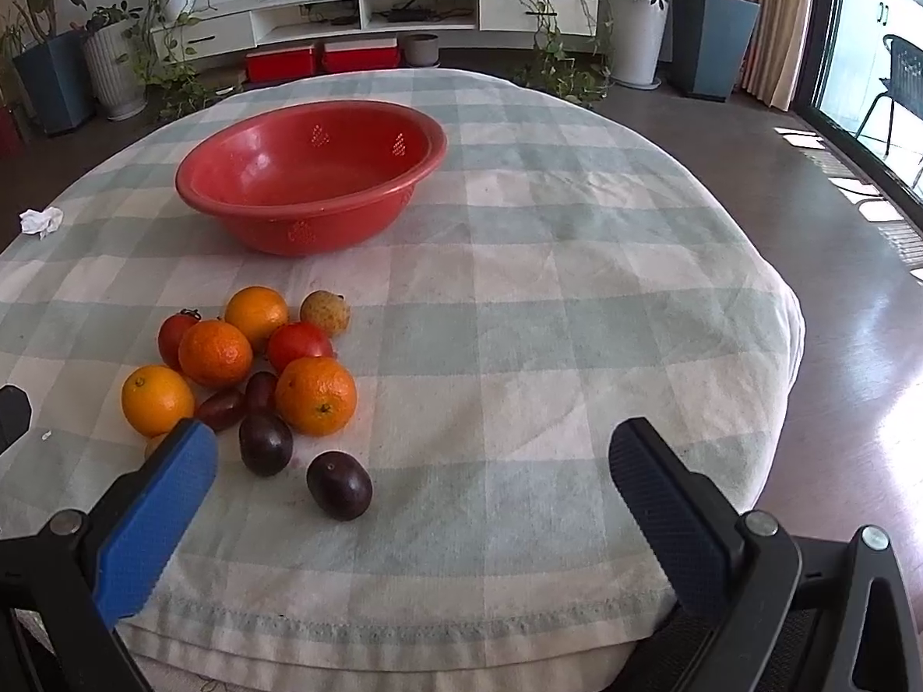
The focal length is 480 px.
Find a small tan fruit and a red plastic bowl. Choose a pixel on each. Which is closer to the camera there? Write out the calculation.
Small tan fruit: pixel (325, 309), depth ≈ 25.9 cm
Red plastic bowl: pixel (308, 179), depth ≈ 40.2 cm
Compare the depths: 25.9 < 40.2
Closer to the camera: small tan fruit
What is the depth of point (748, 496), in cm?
17.2
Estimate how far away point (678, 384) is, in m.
0.23
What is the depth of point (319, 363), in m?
0.21
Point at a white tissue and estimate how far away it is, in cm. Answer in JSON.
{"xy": [35, 221], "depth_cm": 36.1}
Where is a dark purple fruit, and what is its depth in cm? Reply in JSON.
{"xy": [338, 481], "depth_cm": 18.0}
